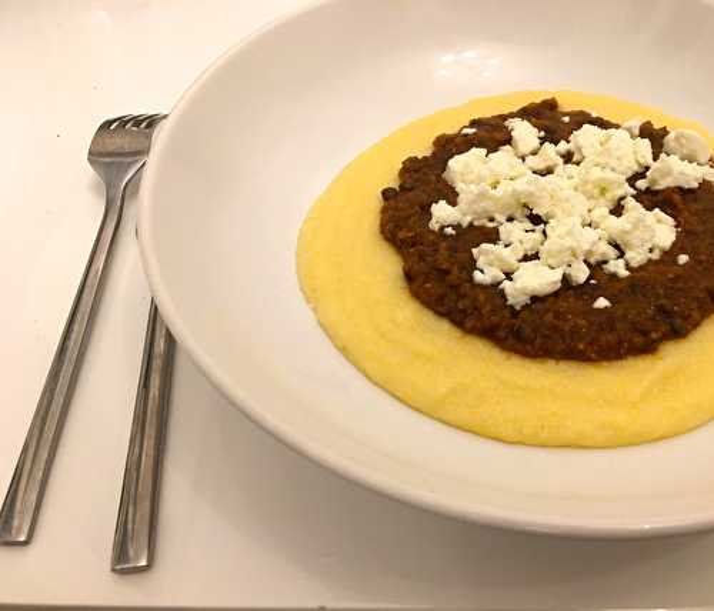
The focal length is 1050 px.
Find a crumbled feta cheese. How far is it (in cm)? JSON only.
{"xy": [563, 207], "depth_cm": 38.5}
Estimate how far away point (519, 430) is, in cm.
33.8
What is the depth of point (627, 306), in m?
0.363
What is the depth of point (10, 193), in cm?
45.7
